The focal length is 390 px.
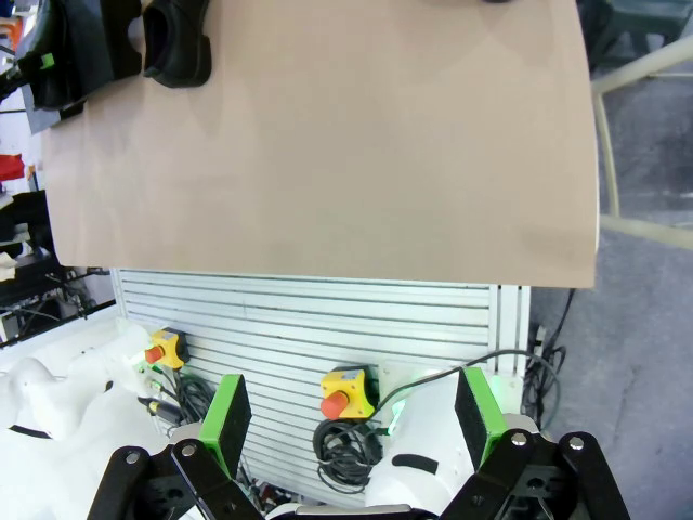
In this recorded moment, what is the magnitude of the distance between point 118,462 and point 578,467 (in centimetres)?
12.0

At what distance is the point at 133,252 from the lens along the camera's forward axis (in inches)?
27.21

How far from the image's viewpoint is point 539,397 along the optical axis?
1.126m

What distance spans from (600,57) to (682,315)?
87.4cm

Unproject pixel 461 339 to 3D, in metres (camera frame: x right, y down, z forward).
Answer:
(0.181, 0.113, 0.589)

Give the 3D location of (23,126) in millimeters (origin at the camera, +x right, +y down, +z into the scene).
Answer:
(-2896, -1265, 2508)

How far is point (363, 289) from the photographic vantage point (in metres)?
0.646

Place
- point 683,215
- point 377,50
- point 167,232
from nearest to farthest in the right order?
point 377,50 < point 167,232 < point 683,215

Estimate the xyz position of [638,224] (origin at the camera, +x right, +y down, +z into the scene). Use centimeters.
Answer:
(72.9, -10.5, 78.4)

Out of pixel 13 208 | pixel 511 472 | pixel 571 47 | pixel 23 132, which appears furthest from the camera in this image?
pixel 23 132

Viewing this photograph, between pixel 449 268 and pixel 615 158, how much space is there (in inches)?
39.14

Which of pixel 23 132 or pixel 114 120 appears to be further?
pixel 23 132

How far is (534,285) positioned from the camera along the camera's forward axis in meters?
0.393

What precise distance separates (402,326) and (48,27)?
0.856m

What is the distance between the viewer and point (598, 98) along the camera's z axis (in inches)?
36.82

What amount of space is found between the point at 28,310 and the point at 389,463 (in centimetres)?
340.7

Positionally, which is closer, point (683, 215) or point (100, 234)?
point (100, 234)

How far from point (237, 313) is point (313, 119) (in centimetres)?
47.6

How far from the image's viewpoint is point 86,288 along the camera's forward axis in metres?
2.605

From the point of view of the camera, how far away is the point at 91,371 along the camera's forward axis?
79.8 cm

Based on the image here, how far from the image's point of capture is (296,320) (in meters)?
0.728

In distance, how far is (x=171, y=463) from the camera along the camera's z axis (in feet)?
0.309

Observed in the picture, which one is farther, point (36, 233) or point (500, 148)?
point (36, 233)
